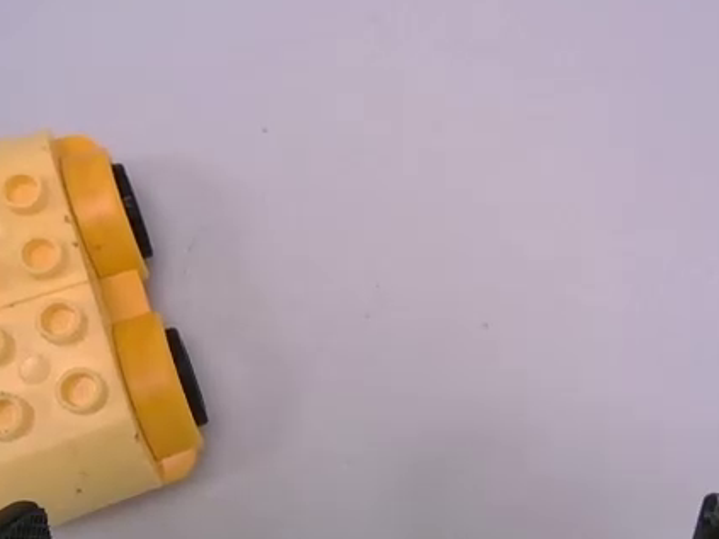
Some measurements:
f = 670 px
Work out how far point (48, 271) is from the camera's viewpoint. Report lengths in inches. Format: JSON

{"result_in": 5.7}

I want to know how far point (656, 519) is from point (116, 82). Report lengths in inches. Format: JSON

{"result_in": 8.2}

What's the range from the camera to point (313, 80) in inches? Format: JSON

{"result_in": 8.6}

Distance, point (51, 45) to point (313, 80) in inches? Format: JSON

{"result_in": 3.2}

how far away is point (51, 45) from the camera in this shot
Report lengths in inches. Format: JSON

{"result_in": 8.1}

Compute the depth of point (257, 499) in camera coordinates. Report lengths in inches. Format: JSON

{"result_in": 7.0}

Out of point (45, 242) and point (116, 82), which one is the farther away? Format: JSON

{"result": "point (116, 82)"}

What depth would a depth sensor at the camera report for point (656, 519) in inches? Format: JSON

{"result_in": 7.6}

